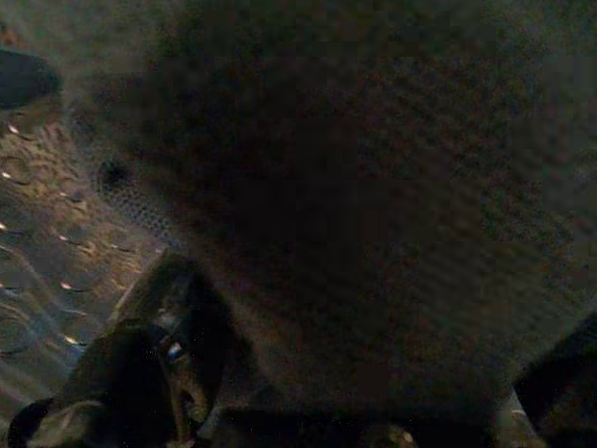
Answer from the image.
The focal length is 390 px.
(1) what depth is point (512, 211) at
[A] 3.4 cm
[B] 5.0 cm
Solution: B
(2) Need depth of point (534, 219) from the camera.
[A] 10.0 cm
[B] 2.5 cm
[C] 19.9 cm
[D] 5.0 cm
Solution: D
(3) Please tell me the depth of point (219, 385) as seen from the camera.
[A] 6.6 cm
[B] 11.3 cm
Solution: A
